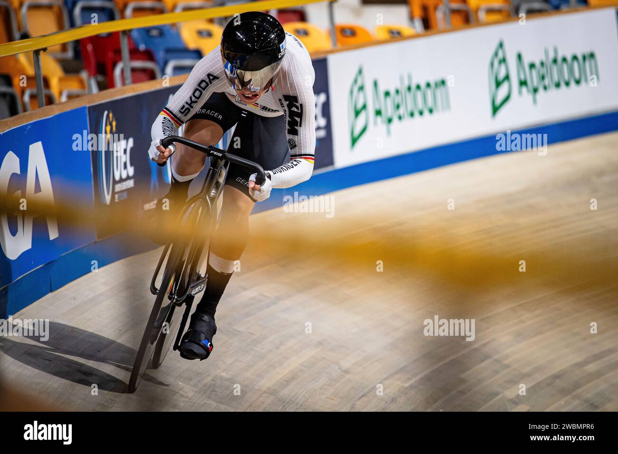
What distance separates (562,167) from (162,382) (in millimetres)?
4947

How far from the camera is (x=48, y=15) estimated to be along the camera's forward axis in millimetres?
7074

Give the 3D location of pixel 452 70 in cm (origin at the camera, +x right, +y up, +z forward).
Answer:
(132, 144, 717)

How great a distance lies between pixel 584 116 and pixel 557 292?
426cm

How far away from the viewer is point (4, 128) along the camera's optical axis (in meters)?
3.92

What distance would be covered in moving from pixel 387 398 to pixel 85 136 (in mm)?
2377

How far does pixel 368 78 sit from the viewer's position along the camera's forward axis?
260 inches

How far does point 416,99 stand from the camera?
697cm

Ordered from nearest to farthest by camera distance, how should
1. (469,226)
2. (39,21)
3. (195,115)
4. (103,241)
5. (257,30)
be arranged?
(257,30) → (195,115) → (103,241) → (469,226) → (39,21)

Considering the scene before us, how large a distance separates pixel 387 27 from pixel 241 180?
4.32m

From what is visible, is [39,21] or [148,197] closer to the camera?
[148,197]

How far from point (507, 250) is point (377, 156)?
192cm

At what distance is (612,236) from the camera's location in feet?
17.8

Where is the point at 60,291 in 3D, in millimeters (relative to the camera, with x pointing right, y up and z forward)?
(-1414, -367, 4438)

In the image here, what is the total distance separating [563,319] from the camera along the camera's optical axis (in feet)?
13.8

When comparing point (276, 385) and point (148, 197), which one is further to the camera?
point (148, 197)

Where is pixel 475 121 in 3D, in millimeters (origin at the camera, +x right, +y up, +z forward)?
(1591, 1005, 7441)

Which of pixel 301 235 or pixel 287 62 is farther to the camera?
pixel 301 235

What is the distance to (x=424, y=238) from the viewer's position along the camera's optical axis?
5.46 m

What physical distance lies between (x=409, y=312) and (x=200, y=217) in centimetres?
150

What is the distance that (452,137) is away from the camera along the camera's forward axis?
733 cm

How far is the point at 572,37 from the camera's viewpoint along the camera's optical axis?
314 inches

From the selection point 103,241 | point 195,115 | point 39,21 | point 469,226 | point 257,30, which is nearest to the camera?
point 257,30
